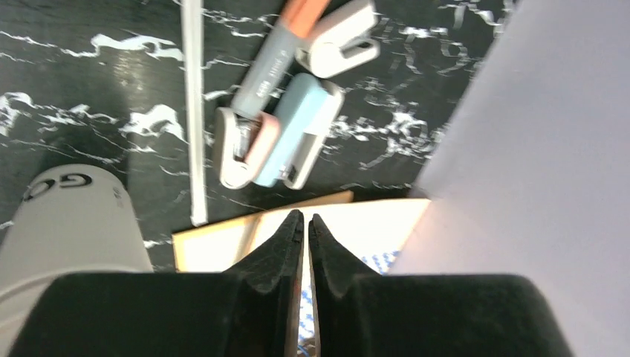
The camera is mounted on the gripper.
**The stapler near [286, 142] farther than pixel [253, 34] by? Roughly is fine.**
About 39 millimetres

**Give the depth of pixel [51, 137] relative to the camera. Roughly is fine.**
About 208 millimetres

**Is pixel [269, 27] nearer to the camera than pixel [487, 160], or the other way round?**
Pixel [269, 27]

